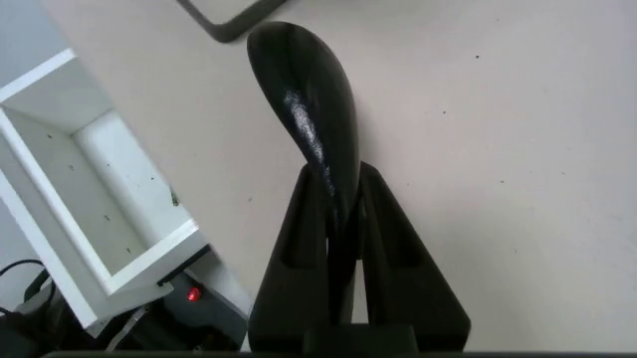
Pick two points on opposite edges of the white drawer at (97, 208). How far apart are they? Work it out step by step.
Actual size ≈ 38.7 cm
Opposite edges: (15, 81), (155, 298)
Apparent size = √((155 − 15)² + (298 − 81)²) = 258 px
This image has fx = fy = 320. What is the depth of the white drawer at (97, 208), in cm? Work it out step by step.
Distance from the camera = focal length × actual size ÷ apparent size = 320 × 38.7 ÷ 258 = 48.0 cm
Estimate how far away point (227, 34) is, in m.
0.15
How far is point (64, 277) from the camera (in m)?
0.38
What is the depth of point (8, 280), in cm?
67.0
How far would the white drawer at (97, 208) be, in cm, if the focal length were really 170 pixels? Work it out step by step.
Distance from the camera = focal length × actual size ÷ apparent size = 170 × 38.7 ÷ 258 = 25.5 cm
